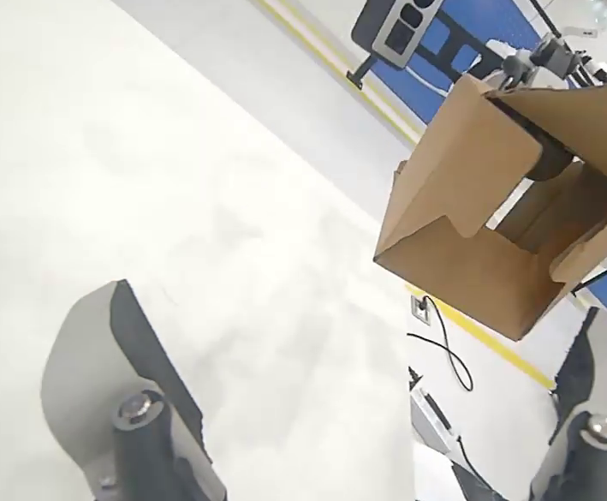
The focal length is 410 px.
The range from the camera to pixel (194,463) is 7.4 cm.
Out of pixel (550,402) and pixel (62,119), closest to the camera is pixel (62,119).
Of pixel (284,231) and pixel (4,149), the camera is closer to pixel (4,149).
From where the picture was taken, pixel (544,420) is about 187.2 cm away.
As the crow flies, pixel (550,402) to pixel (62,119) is 246.2 cm.
